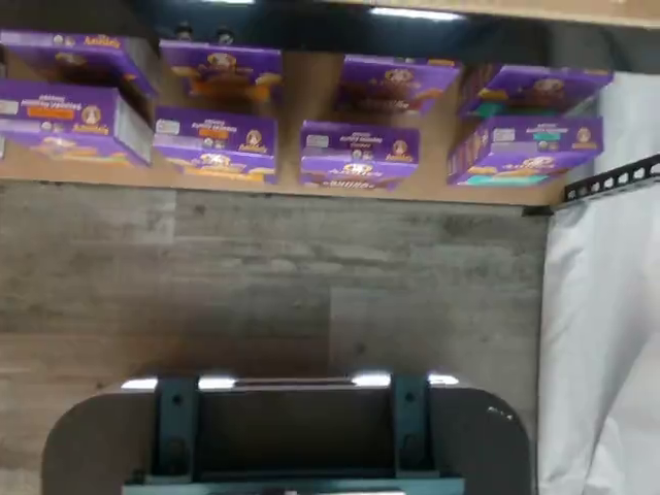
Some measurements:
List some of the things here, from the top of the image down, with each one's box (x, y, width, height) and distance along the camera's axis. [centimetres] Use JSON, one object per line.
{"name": "purple snack box", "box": [0, 30, 159, 67], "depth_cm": 75.8}
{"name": "purple snack box", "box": [160, 39, 123, 63], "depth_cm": 79.5}
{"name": "purple snack box", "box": [337, 55, 123, 58], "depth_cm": 80.5}
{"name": "purple snack box", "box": [459, 64, 155, 53], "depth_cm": 82.6}
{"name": "white fabric sheet", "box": [538, 75, 122, 420], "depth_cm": 98.7}
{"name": "purple snack box", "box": [0, 79, 153, 86], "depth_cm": 69.6}
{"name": "purple snack box", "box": [154, 107, 122, 77], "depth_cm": 71.0}
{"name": "purple snack box", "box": [448, 117, 155, 70], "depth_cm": 74.2}
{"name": "purple snack box", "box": [301, 121, 119, 69], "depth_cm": 72.5}
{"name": "black perforated metal rail", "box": [562, 154, 98, 52], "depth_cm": 79.7}

